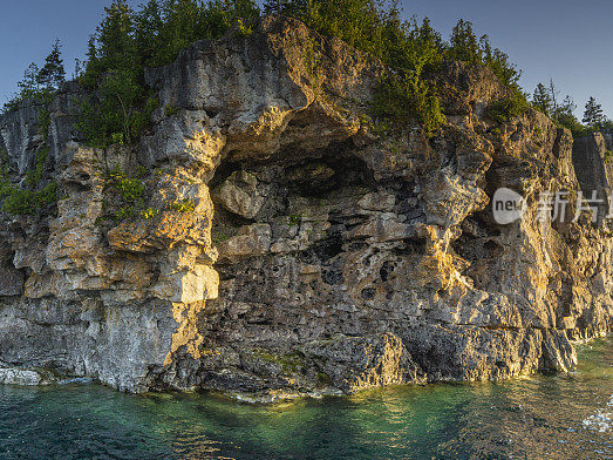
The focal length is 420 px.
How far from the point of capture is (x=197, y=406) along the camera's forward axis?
19.2 meters

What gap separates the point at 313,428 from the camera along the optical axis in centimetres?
1704

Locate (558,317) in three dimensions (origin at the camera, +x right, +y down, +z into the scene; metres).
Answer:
(19.15, 6.56, 33.88)

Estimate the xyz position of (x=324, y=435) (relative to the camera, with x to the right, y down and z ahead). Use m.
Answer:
(0.61, 7.69, 16.45)

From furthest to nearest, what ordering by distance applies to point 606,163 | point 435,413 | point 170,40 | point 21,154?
point 606,163 → point 21,154 → point 170,40 → point 435,413

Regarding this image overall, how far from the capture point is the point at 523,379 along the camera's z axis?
2460cm

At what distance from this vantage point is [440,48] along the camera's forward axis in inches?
1152

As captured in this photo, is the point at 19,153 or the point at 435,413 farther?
the point at 19,153

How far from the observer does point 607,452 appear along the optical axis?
16.2m

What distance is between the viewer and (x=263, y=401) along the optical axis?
64.6ft

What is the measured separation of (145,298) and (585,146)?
39.1 meters

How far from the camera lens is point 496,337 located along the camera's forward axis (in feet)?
81.2

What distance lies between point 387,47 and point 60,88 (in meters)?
20.2

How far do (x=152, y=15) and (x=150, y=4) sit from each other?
739 mm

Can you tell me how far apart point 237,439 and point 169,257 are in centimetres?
893

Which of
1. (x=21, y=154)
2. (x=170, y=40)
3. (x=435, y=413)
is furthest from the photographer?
(x=21, y=154)

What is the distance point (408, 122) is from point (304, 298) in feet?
39.2

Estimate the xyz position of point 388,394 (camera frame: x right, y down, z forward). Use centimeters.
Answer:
(388, 785, 2108)

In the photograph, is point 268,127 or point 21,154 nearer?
point 268,127

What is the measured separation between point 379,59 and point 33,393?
1029 inches

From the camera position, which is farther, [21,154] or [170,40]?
[21,154]

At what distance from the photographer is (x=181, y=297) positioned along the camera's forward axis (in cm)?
2040

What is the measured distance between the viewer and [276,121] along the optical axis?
2157 cm
